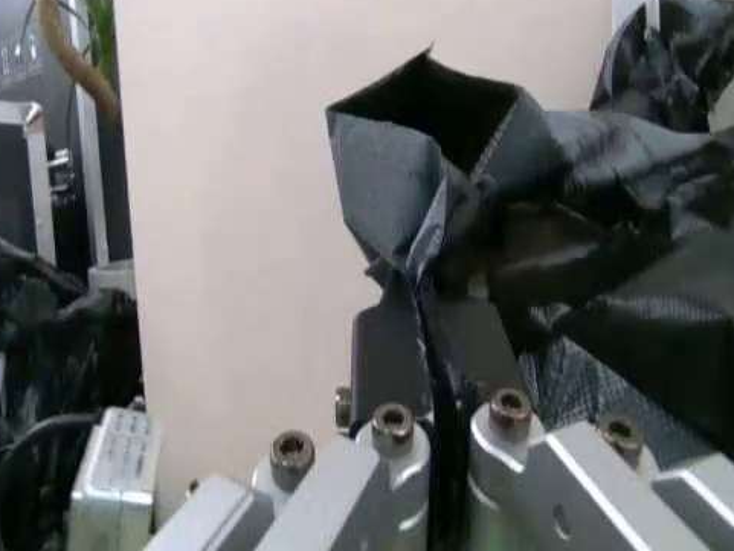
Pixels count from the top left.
> I'm trying to figure out if point 296,174 or point 29,83 is closer to the camera. Which?
Point 296,174 is in front.
> Estimate the distance that separates point 229,177 and point 29,83.
Straight line: 1141 mm.
> What's the z-distance of point 168,483 from the camera?
663 mm or so.
